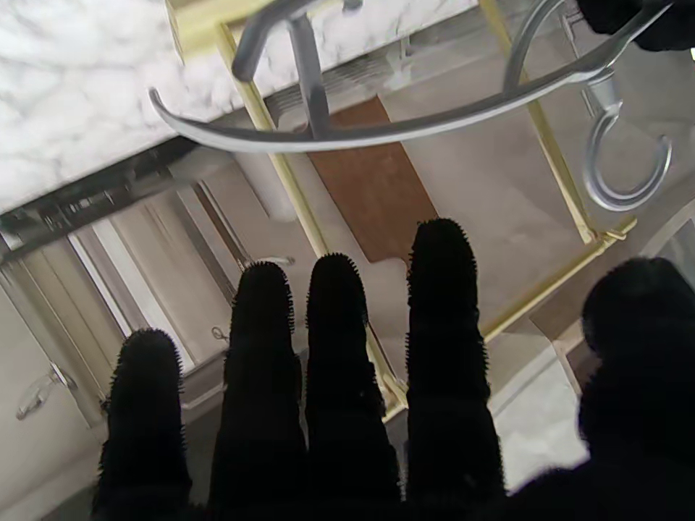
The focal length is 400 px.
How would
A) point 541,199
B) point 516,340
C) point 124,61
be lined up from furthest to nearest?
1. point 541,199
2. point 516,340
3. point 124,61

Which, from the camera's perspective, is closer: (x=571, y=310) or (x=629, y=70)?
(x=571, y=310)

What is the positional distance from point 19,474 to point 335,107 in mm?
633

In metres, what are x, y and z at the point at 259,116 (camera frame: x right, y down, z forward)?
(-0.072, -0.119, 0.329)

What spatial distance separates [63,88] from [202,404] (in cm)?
38.6

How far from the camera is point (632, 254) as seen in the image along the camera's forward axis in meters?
0.879

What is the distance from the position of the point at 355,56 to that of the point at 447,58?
8.34 inches

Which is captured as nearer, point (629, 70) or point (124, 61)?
point (124, 61)

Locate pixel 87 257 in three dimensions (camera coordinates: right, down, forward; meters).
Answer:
(-0.338, -0.003, 0.519)

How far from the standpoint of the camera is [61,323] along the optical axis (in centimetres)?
49.9

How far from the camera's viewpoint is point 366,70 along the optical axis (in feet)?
2.109

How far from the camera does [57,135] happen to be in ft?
1.236

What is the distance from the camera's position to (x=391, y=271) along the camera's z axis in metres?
0.621

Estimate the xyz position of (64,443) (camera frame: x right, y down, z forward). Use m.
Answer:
(-0.346, 0.225, 0.482)

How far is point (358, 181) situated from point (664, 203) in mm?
843

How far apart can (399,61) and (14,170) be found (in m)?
0.559

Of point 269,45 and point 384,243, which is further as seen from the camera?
point 384,243

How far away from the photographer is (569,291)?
73.6cm

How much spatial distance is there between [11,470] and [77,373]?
4.80 inches

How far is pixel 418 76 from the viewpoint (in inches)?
27.06

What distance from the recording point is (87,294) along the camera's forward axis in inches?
20.19

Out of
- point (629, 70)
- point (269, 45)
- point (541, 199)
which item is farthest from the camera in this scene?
point (629, 70)

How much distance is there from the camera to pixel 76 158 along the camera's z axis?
17.29 inches
